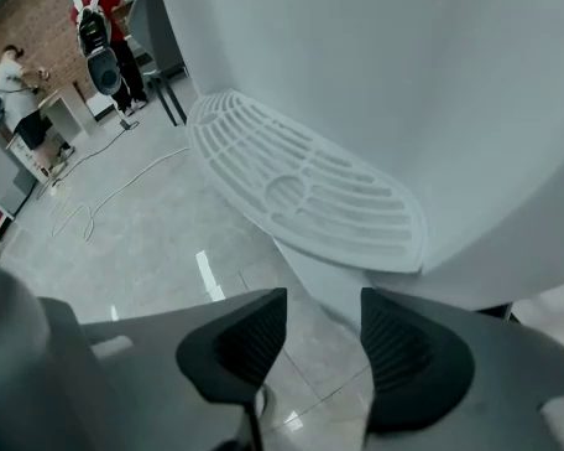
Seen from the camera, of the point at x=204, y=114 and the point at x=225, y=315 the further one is the point at x=204, y=114.
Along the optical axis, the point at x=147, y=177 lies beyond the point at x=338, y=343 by 19.6 inches.
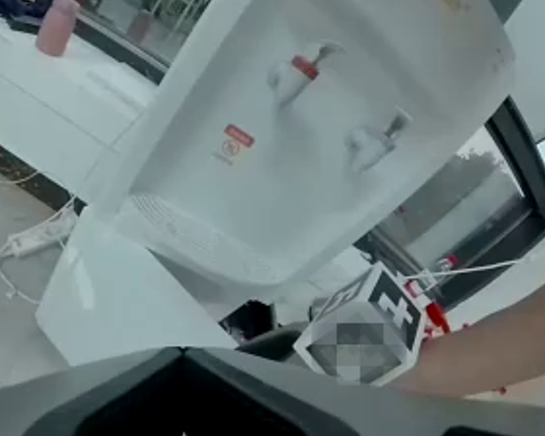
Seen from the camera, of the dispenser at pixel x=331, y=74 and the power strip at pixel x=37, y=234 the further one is the power strip.
